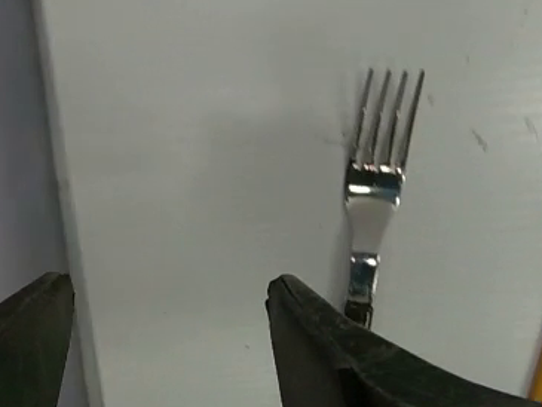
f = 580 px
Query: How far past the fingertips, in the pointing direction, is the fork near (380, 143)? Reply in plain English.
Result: The fork near (380, 143) lies ahead of the gripper tips, along the gripper axis, by 0.088 metres.
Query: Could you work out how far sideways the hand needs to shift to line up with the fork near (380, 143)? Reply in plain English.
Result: The lateral offset of the fork near (380, 143) from the gripper fingertips is 0.085 metres right.
